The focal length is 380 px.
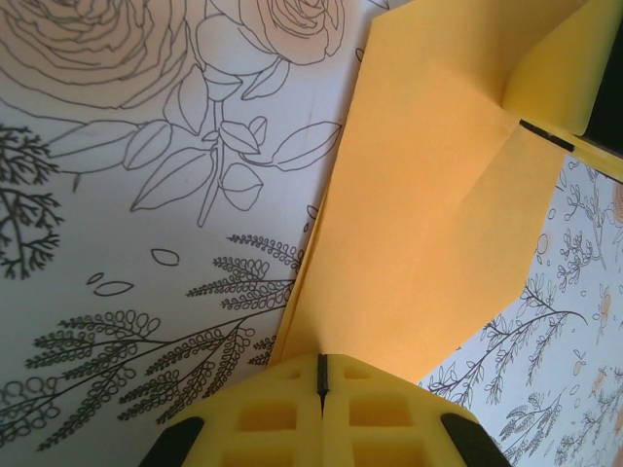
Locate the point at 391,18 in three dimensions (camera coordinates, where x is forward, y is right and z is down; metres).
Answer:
(0.094, 0.019, -0.054)

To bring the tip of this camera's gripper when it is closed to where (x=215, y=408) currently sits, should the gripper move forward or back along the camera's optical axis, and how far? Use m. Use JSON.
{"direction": "back", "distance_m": 0.028}

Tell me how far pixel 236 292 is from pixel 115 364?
0.026 metres

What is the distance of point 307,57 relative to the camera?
8.4 cm

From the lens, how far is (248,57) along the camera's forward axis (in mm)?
76

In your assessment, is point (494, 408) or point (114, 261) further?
point (494, 408)

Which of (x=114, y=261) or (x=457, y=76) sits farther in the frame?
(x=457, y=76)

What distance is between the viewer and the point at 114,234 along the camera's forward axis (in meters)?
0.066

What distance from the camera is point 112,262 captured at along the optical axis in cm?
6.7

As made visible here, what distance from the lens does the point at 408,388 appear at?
0.071 meters

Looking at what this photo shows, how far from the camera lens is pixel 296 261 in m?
0.089

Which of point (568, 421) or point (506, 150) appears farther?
point (568, 421)

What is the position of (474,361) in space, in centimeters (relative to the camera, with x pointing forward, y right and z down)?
(14.0, 5.9, 4.7)

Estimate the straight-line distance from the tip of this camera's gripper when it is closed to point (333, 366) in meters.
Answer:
0.013

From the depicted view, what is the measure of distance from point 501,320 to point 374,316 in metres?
0.072

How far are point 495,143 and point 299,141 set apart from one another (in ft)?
0.253

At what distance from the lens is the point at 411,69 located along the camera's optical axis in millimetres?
99

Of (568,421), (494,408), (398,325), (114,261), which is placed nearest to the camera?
(114,261)

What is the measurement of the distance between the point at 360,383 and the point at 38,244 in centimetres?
6.1

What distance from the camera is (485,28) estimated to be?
0.113 m

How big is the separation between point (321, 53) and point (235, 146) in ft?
0.101

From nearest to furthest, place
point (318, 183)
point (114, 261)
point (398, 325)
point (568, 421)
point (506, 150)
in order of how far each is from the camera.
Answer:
point (114, 261)
point (318, 183)
point (398, 325)
point (506, 150)
point (568, 421)

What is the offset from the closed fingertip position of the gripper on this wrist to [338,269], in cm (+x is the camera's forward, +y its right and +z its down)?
(0.2, 0.4, -2.5)

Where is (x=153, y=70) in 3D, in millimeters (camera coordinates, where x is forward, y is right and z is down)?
(67, -29, -29)

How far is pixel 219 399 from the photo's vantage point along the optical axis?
69 mm

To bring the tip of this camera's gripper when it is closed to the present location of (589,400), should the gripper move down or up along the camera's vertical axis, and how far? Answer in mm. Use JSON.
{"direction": "down", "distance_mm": 62}

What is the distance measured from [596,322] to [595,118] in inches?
6.75
